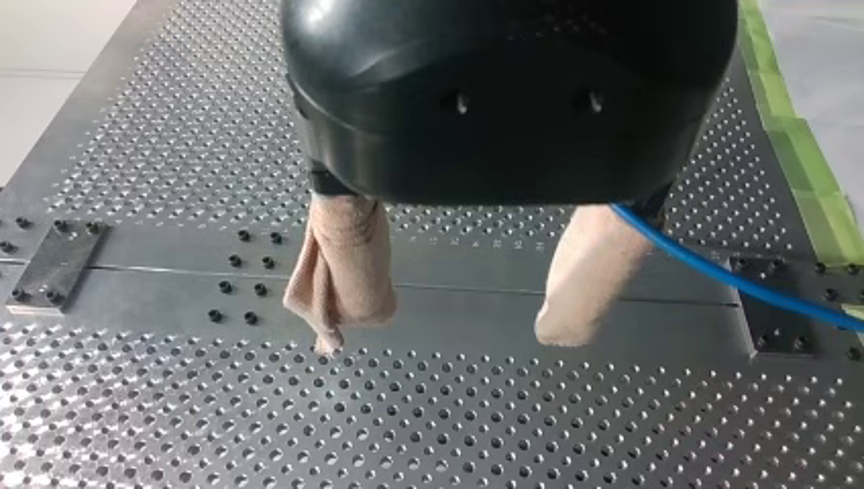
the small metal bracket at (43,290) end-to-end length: 9.8 cm.
